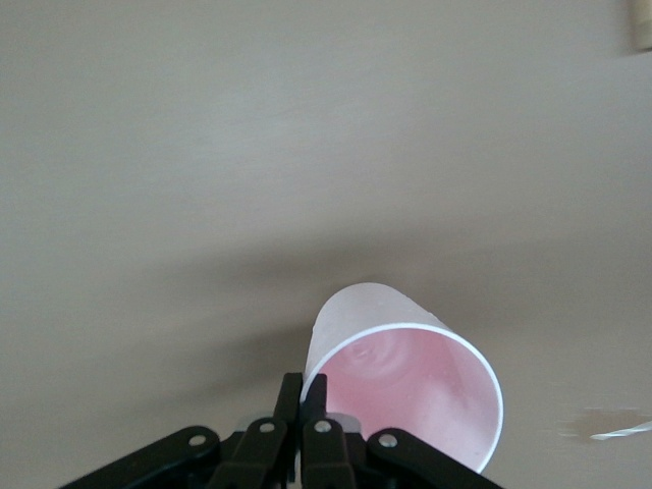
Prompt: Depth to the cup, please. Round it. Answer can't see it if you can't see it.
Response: Roughly 9 in from the viewpoint.

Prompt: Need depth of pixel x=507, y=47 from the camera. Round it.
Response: That's 10 in.

